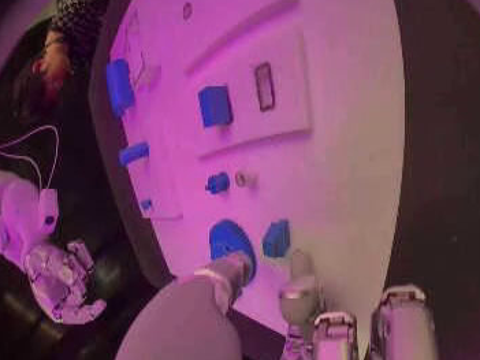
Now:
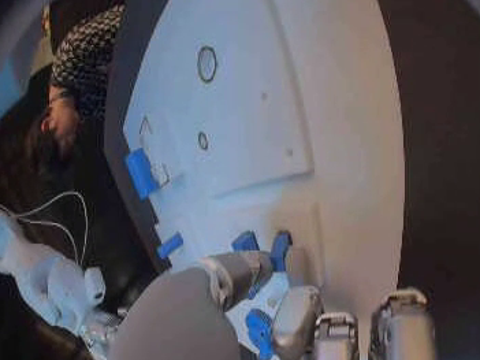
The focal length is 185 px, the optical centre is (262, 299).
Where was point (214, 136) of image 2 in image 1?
[200, 5]
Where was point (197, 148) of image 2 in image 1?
[181, 26]
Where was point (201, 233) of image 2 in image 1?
[170, 132]
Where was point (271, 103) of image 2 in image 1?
out of view
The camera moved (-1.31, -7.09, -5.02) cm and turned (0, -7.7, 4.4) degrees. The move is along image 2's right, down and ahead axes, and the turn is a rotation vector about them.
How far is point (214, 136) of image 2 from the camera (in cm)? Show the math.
Same point in image 1: (200, 5)
Lens distortion: too large to triangulate
Depth ≈ 12.0 cm
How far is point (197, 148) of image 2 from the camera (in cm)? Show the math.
Same point in image 1: (181, 26)
Lens distortion: too large to triangulate
Depth ≈ 13.8 cm
